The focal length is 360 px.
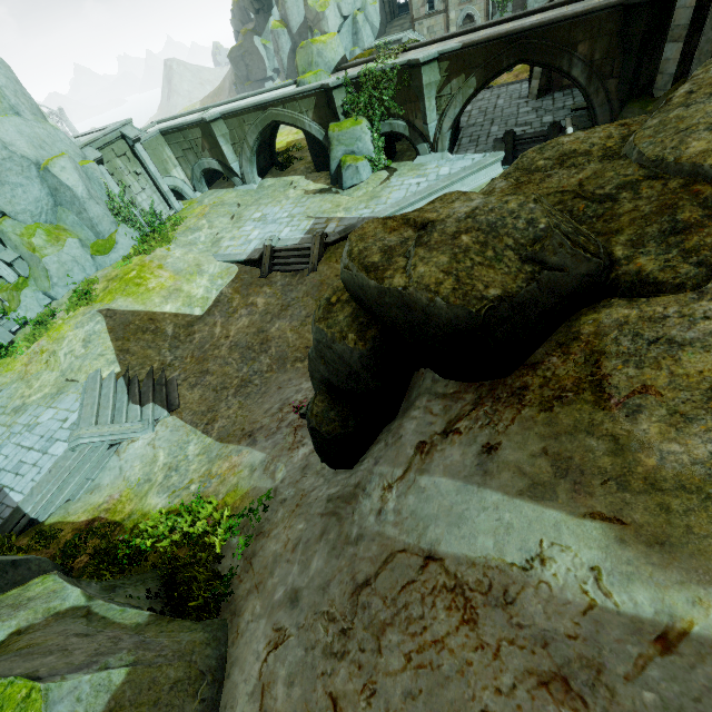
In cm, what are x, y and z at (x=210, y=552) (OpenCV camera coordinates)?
(-294, 398, 721)

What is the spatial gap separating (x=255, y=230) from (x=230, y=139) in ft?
28.7

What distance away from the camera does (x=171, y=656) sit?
182 inches

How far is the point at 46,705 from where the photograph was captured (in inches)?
140

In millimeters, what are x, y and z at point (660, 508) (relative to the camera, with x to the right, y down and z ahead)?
(2234, 1123, 2613)

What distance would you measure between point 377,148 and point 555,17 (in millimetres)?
9818

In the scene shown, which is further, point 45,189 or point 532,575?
point 45,189

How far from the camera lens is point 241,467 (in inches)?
390

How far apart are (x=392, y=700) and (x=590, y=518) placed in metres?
2.28

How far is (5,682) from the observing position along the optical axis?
3686 millimetres

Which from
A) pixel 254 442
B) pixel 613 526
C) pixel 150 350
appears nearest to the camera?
pixel 613 526

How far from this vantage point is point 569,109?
21078mm

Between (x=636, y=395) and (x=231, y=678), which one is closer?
(x=636, y=395)

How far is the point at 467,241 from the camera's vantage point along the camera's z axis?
4.00m

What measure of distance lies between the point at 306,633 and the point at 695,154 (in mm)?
7091

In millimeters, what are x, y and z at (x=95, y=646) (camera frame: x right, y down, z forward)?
(-3280, 3658, 4477)

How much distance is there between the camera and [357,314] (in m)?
5.09

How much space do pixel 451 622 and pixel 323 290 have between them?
15.0 metres

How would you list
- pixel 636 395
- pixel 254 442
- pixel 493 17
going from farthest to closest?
pixel 493 17
pixel 254 442
pixel 636 395

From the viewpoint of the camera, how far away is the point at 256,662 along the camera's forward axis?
450 cm

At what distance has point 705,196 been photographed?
385 cm

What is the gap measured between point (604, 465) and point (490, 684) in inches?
74.8
